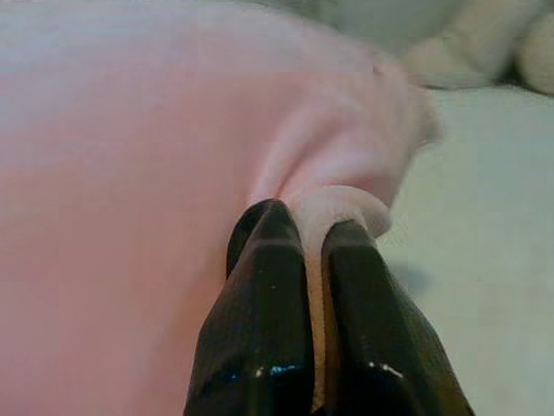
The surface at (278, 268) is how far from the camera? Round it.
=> 7 centimetres
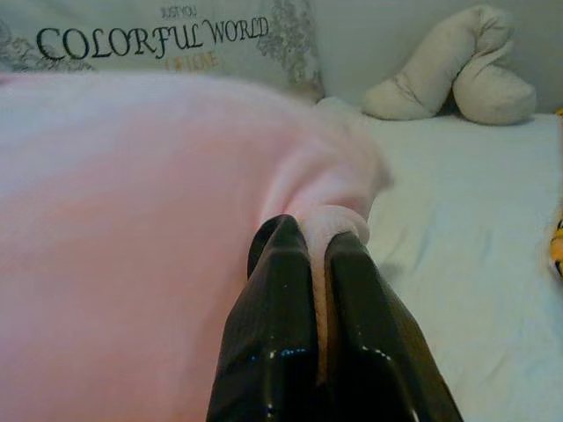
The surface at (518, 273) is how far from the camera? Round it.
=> 45 centimetres
